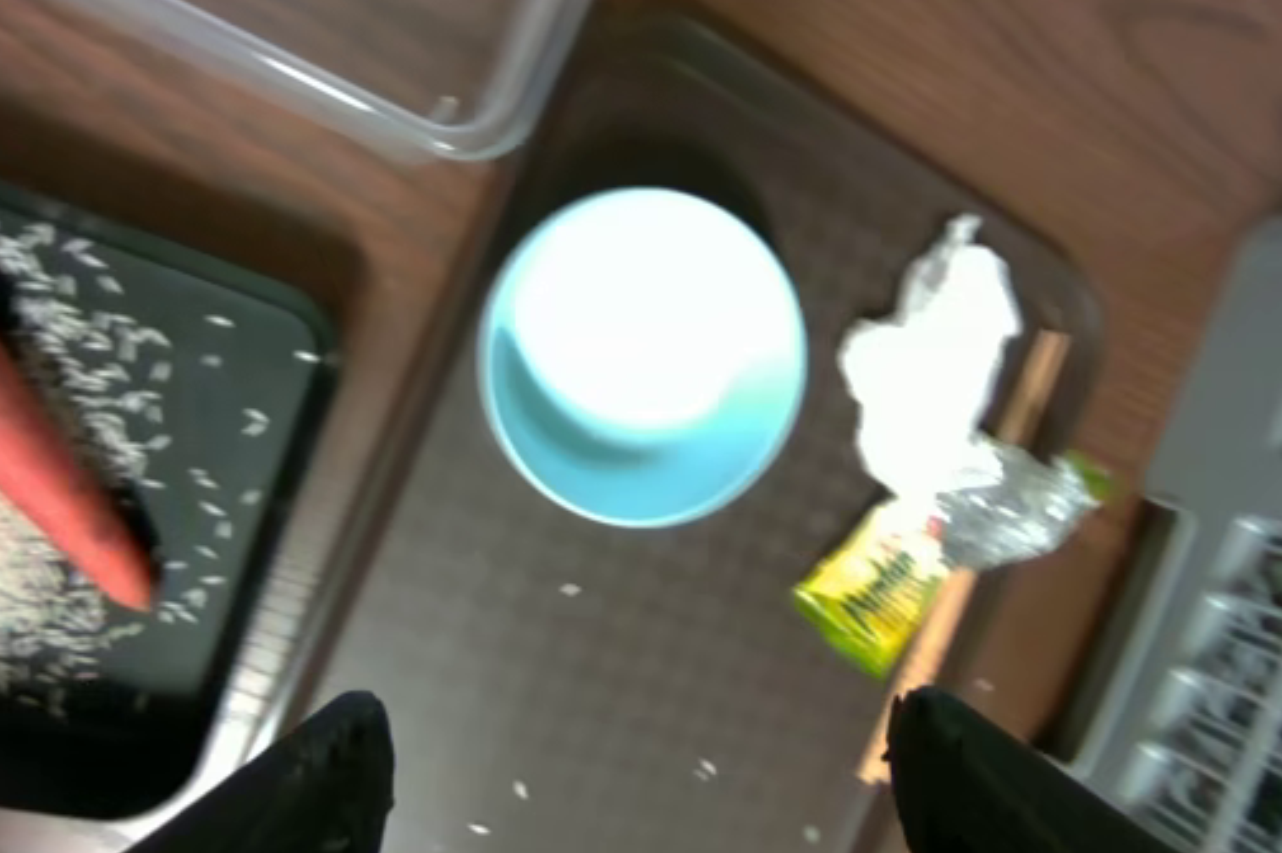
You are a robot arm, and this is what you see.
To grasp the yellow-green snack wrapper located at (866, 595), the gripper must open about 68 millimetres.
